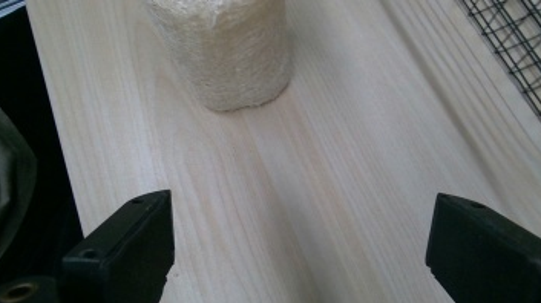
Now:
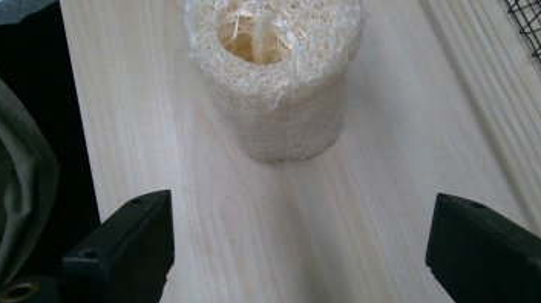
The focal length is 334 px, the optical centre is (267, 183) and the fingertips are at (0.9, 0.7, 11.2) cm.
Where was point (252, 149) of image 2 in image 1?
[208, 96]
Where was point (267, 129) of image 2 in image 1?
[216, 65]
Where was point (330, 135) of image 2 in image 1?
[281, 79]
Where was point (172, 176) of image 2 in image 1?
[137, 134]
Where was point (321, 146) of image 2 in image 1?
[273, 91]
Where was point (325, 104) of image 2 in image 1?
[266, 37]
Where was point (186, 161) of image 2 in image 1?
[150, 120]
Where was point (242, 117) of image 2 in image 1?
[190, 50]
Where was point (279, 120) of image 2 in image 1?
[225, 51]
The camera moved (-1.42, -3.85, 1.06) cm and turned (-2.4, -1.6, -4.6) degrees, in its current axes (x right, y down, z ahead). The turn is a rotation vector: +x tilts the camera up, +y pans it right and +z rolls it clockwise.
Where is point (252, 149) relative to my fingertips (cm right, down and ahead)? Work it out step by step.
Same point in image 1: (208, 96)
Lens distortion: small
Corrected for the turn = (208, 96) rotated by (2.4, 1.6, 4.6) degrees = (225, 77)
Shift in y = 77 - 149 = -72 px
Pixels from centre = 77 - 183 = -106 px
Depth = (focal length × move down - pixels from centre × move ahead) / shift = (334 × (-3.85) - (-106) × 1.06) / (-72) = (-1285.9 - (-112.36)) / (-72) = -1173.54 / (-72) = 16.3 cm
Right of the camera = (x - centre x) × depth / focal length = (252 - 267) × 16.3 / 334 = -0.7 cm
Down from the camera = (y - centre y) × depth / focal length = (149 - 183) × 16.3 / 334 = -1.7 cm
Offset = (right, down, depth) - fingertips = (-0.7, -1.7, 16.3) - (0.9, 0.7, 11.2) = (-1.6, -2.4, 5.1) cm
Is that point where the fingertips would close? no
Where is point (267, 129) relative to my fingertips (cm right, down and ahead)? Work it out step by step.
Same point in image 1: (216, 65)
Lens distortion: small
Corrected for the turn = (216, 65) rotated by (2.4, 1.6, 4.6) degrees = (235, 46)
Shift in y = 46 - 129 = -83 px
Pixels from centre = 46 - 183 = -137 px
Depth = (focal length × move down - pixels from centre × move ahead) / shift = (334 × (-3.85) - (-137) × 1.06) / (-83) = (-1285.9 - (-145.22)) / (-83) = -1140.68 / (-83) = 13.7 cm
Right of the camera = (x - centre x) × depth / focal length = (267 - 267) × 13.7 / 334 = 0.0 cm
Down from the camera = (y - centre y) × depth / focal length = (129 - 183) × 13.7 / 334 = -2.2 cm
Offset = (right, down, depth) - fingertips = (0.0, -2.2, 13.7) - (0.9, 0.7, 11.2) = (-0.9, -2.9, 2.5) cm
Is that point where the fingertips would close? no
